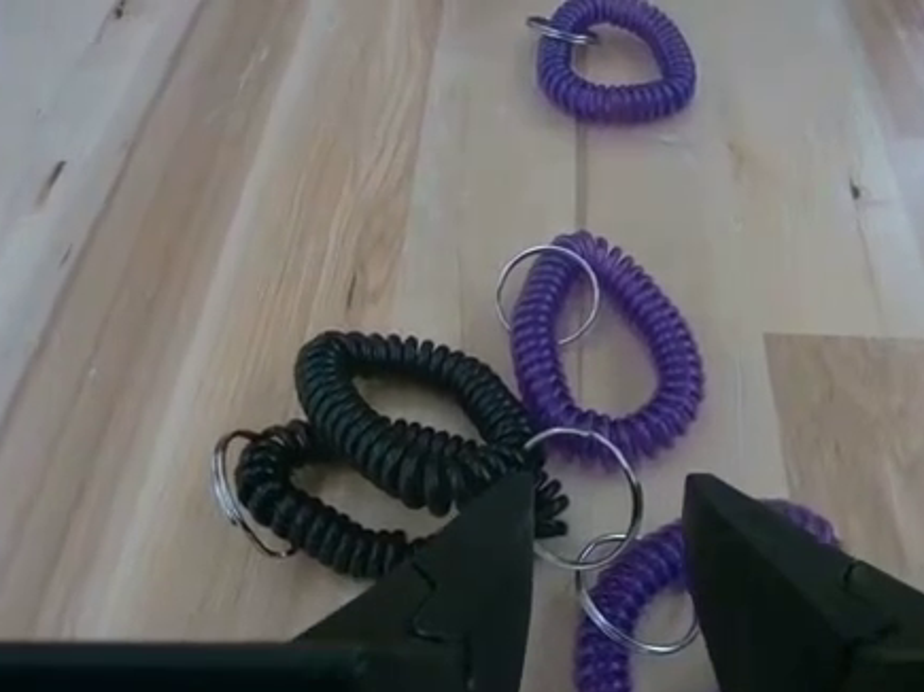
As a diptych made by cutting this image in two, which panel shows the purple spring keychain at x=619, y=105, right or left?
Answer:
right
Packing a shelf left to right in the order shown in the photo, does the black coil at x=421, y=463 go in before or after the purple spring keychain?
Answer:
before
In a coordinate system for this image where y increases upward, would the black coil get a lower y value than the purple spring keychain?
Answer:
yes
If you index the photo as a matrix with rows counted from the top, does the black coil sit in an earlier row than the purple spring keychain?
Answer:
no
If a torch held at the camera lights two identical objects, which ends up lit more weakly, the black coil or the purple spring keychain?
Answer:
the purple spring keychain
